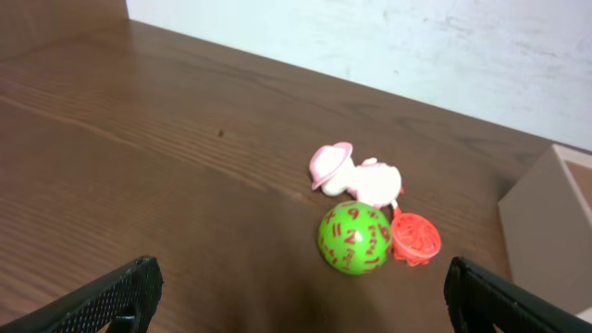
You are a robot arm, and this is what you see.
the green numbered ball width estimate	6.2cm
the green numbered ball seen at 354,229 / the soft pink toy seen at 371,179 distance	10.1cm
